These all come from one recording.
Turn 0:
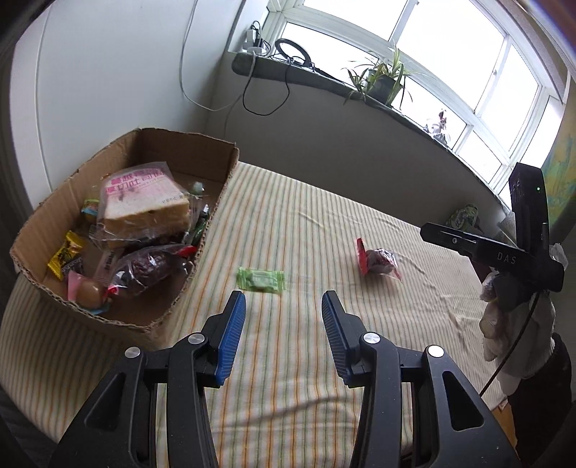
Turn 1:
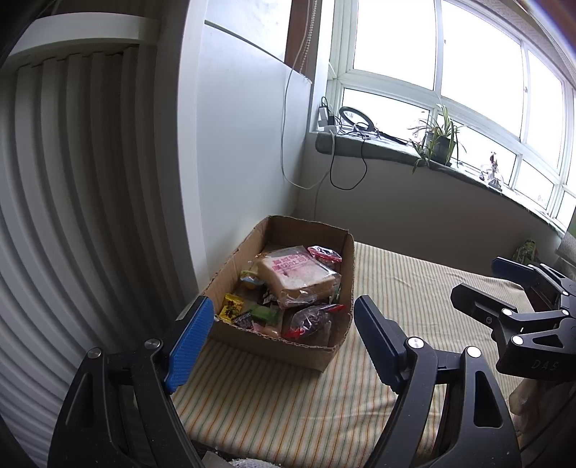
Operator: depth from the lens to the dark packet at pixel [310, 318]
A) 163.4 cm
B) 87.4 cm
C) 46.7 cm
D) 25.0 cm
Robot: D
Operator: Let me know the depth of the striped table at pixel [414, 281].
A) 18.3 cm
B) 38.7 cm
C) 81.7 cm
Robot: B
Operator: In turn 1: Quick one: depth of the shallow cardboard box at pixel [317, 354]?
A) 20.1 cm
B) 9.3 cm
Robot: A
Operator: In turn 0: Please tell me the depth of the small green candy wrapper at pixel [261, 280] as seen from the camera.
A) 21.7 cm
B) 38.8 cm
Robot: A
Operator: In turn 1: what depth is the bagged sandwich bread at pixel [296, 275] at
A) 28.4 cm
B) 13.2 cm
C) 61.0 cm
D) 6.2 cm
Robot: A
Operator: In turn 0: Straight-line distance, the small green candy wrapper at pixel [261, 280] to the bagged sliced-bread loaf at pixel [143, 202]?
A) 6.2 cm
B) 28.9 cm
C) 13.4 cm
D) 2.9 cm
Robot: C
